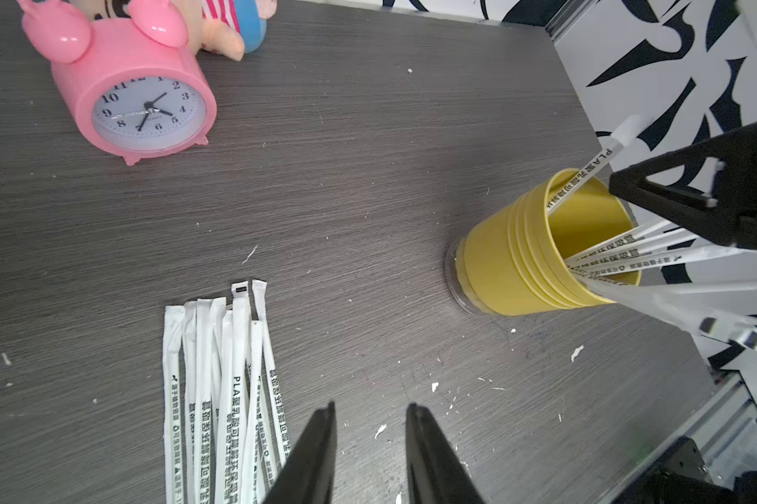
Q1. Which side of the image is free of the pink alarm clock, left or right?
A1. right

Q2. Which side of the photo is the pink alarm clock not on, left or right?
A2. right

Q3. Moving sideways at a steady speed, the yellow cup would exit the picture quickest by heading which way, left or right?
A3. right

